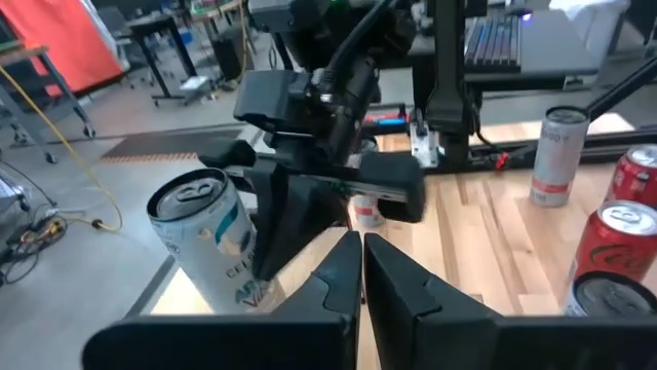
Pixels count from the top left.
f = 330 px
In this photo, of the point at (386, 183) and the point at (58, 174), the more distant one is the point at (58, 174).
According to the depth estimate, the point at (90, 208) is 246 centimetres from the camera.
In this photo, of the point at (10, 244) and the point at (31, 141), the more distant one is the point at (31, 141).
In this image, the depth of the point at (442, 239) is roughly 53 centimetres.
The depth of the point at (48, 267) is 201 centimetres.
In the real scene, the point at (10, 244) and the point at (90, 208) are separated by 50 centimetres, point to point.
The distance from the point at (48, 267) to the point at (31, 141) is 256 centimetres.
